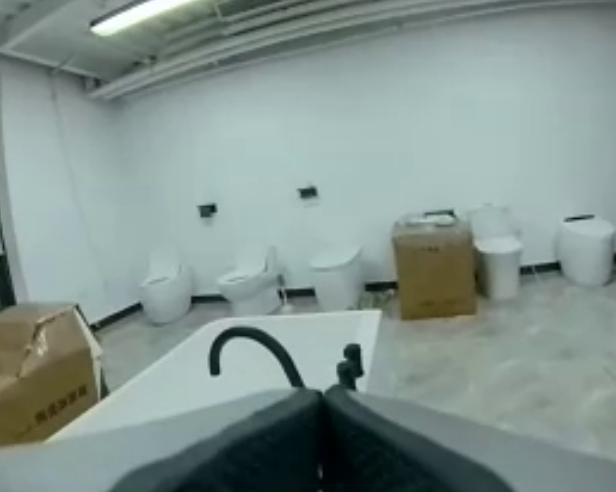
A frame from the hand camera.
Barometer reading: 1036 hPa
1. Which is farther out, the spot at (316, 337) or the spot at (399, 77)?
The spot at (399, 77) is more distant.
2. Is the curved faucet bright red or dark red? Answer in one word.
Black
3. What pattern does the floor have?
The floor has a mottled, marble-like pattern in pale grey tones.
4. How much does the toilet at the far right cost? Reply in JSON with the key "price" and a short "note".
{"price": null, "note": "The price can't be told from the photo."}
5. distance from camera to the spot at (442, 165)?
The camera is 3.22 m from the spot at (442, 165).
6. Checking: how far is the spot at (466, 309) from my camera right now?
Maybe 2.59 m.
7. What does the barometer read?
The barometer reads 1036 hPa.
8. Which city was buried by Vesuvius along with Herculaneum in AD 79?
Pompeii was buried along with Herculaneum when Vesuvius erupted in AD 79.
